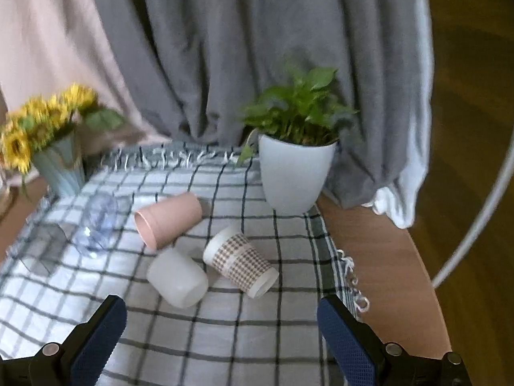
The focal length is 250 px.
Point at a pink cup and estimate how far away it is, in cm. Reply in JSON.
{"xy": [170, 219], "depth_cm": 39.2}
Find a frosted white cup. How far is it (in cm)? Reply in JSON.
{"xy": [178, 279], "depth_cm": 30.4}
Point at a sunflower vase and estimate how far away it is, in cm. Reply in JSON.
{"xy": [61, 168], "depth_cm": 49.0}
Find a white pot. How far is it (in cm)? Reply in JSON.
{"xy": [294, 176], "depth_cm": 39.1}
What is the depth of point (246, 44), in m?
0.39
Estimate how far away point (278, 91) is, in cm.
31.8
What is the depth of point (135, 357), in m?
0.28
